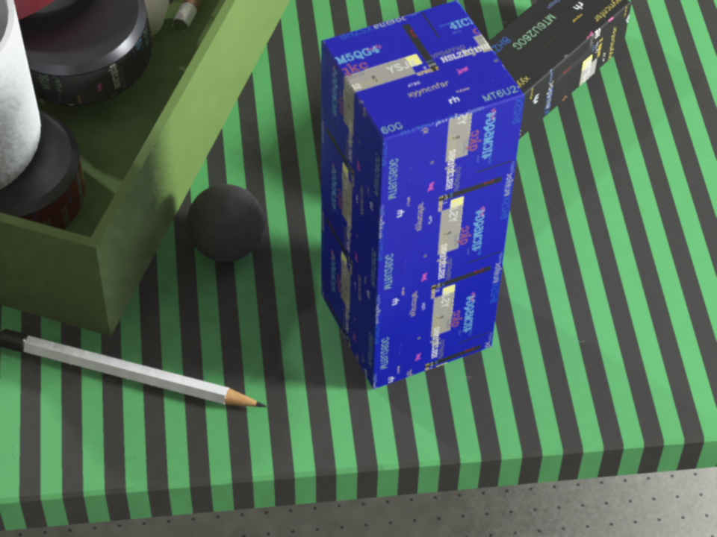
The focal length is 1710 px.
Looking through the camera, the box @ (415, 189) is about 78 cm away.
Relative to the camera, the pencil @ (124, 369) sits at a depth of 89 cm.
The distance between the lens and the can @ (86, 49) is 97 cm.
Pixel (478, 308) sits 88 cm from the camera.
Of pixel (479, 274) and pixel (691, 488), the camera is farther from pixel (691, 488).
From the lens, the ball @ (225, 222) is about 92 cm away.
